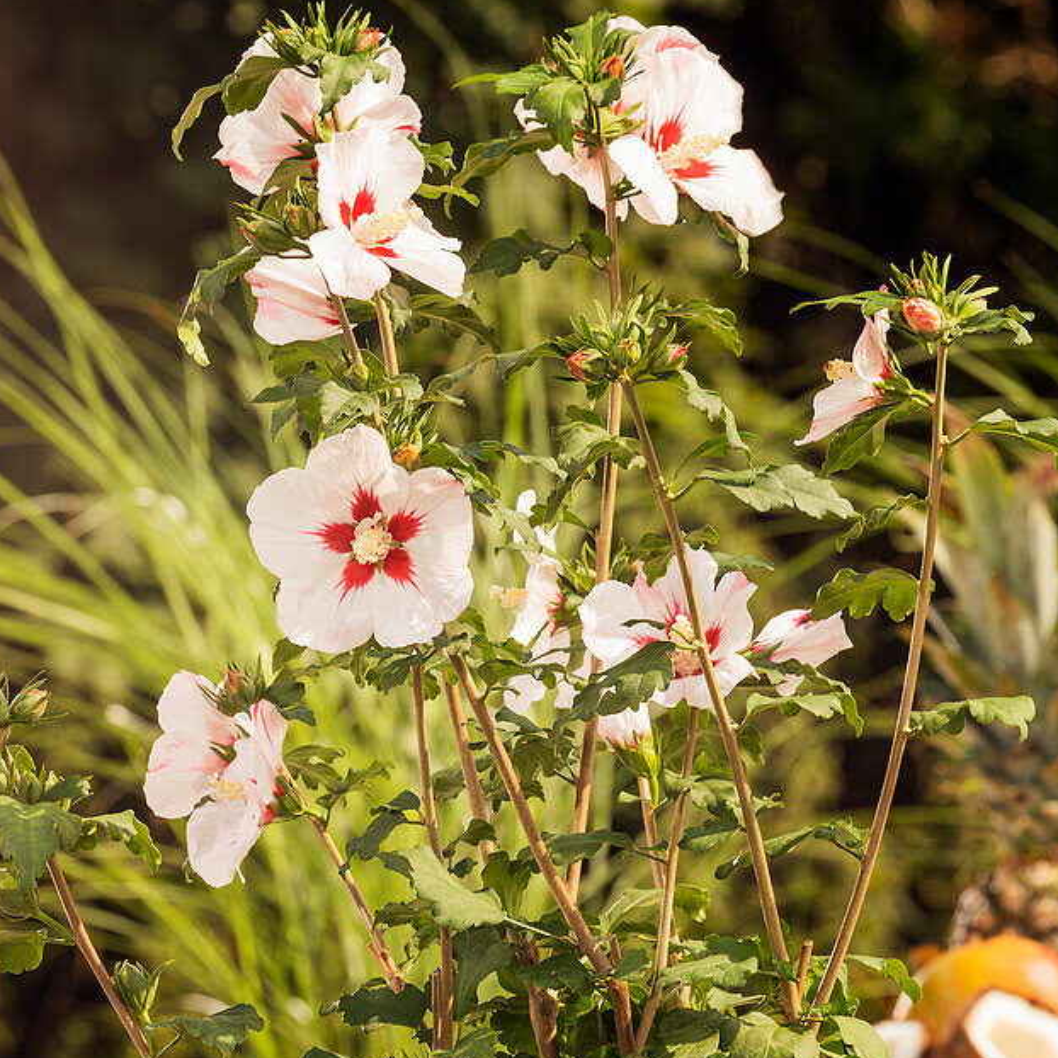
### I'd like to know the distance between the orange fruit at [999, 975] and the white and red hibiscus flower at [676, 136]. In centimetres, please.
71.3

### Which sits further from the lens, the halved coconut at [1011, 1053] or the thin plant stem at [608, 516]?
halved coconut

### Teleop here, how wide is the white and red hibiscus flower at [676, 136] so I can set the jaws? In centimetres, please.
10.0

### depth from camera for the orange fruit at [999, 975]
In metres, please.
1.523

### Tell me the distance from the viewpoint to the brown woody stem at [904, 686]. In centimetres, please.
96.5

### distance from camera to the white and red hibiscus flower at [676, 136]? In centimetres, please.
99.9

